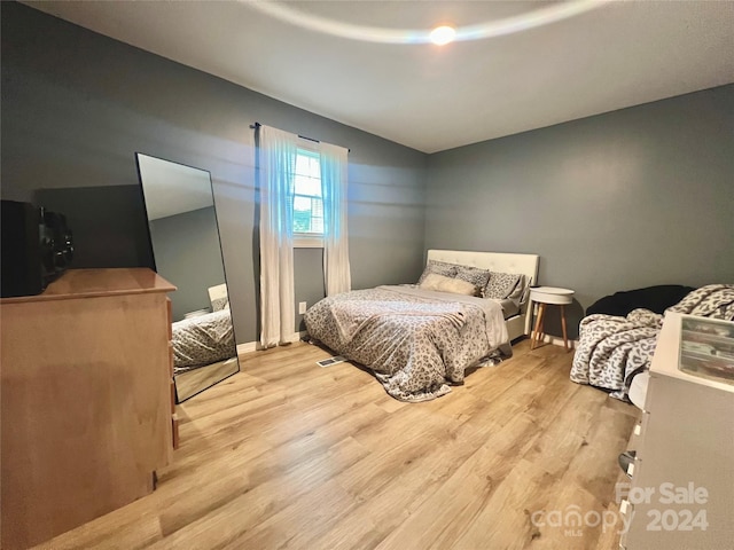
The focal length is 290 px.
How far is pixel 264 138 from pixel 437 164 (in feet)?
8.55

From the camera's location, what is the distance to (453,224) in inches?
162

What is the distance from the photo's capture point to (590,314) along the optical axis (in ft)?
8.92

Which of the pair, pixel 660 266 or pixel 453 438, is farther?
pixel 660 266

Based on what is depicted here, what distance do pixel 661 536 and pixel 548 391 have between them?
1.63 m

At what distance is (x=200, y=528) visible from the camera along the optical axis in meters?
1.08

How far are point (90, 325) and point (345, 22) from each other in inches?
81.5

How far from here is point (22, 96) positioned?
1.71 metres

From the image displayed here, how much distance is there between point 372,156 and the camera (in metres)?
3.63

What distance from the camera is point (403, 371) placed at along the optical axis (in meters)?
2.09

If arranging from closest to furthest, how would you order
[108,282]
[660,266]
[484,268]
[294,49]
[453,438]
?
[108,282]
[453,438]
[294,49]
[660,266]
[484,268]

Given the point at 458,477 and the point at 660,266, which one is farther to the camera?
the point at 660,266

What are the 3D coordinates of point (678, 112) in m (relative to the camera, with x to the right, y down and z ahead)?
(2.70, -1.41, 2.47)

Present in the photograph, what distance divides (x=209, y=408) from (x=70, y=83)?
2.29 metres

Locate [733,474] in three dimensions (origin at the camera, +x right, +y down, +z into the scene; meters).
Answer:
(0.80, 0.43, 0.62)

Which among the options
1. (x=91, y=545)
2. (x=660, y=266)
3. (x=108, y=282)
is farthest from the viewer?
(x=660, y=266)

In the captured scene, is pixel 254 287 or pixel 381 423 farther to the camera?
pixel 254 287

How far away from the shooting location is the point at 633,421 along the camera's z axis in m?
1.83

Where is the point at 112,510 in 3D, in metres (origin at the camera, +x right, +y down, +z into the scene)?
(-1.02, 0.94, 1.14)

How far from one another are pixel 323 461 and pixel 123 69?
2881 mm

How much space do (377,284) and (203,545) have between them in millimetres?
3126

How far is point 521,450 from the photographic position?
1.53 meters

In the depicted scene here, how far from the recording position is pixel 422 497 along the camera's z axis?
1.23 meters
